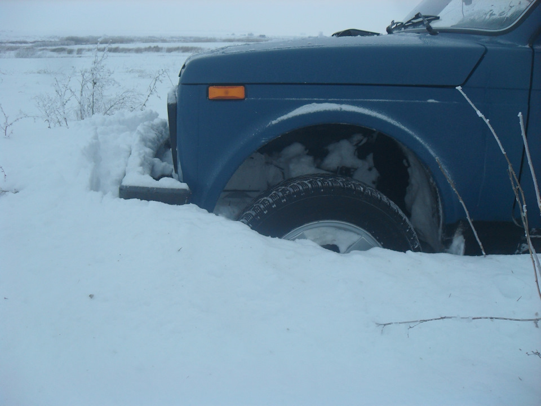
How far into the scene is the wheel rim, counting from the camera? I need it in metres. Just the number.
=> 1.60
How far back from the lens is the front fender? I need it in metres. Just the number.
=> 1.47
